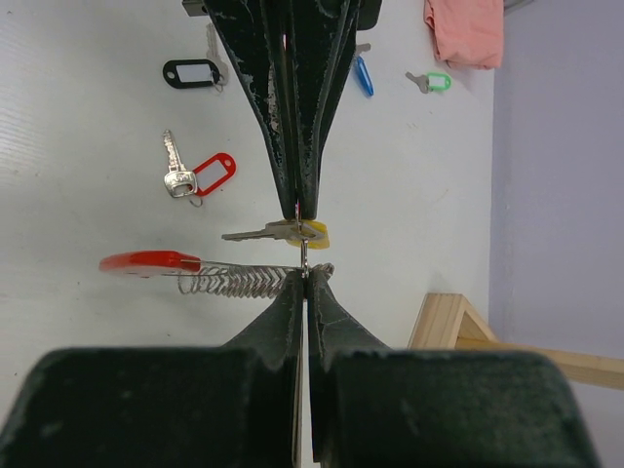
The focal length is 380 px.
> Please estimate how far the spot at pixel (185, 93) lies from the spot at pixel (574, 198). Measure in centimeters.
About 59.2 cm
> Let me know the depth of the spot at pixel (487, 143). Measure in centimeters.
About 67.0 cm
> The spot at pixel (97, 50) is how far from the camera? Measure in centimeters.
About 26.2 cm
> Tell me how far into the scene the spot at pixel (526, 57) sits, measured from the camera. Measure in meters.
About 0.702 m
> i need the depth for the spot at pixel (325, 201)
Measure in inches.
About 15.6 in
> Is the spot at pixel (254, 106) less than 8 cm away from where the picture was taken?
No
